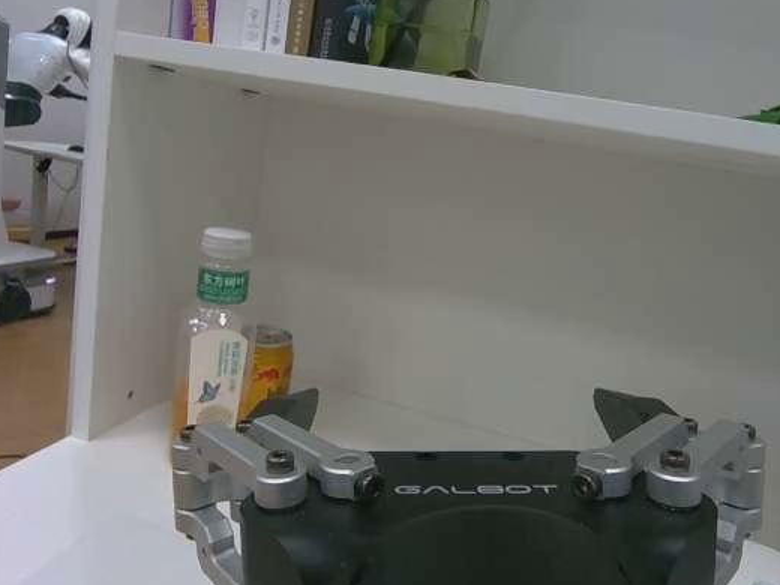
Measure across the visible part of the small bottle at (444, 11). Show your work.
Real size: about 9.5 cm
Endpoints: (377, 2), (486, 17)
Size in pixels = sqrt((486 - 377)^2 + (17 - 2)^2) = 110 px
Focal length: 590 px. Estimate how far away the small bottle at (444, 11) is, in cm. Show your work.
Depth = focal length * real size / size in pixels = 590 * 9.5 / 110 = 51.0 cm
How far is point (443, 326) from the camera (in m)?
0.67
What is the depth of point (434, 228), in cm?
65.6
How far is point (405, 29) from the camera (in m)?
0.51
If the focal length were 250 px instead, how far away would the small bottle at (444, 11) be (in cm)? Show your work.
Depth = focal length * real size / size in pixels = 250 * 9.5 / 110 = 21.6 cm
